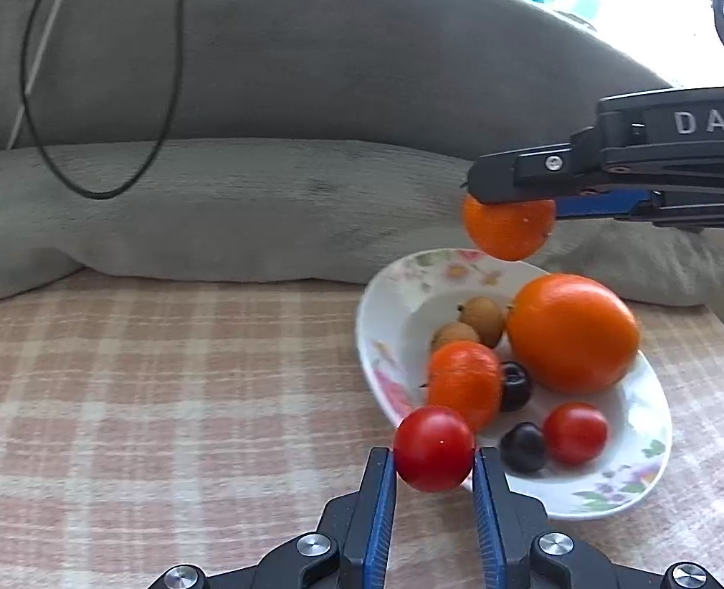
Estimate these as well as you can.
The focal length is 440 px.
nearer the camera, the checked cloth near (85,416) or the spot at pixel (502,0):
the checked cloth near (85,416)
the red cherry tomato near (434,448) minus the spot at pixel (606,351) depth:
-8.8cm
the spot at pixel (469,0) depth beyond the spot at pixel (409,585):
8.0cm
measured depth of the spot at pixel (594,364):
19.6cm
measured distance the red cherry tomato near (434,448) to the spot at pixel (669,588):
6.7cm
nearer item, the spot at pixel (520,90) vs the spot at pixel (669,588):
the spot at pixel (669,588)
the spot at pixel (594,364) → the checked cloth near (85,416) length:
24.4cm
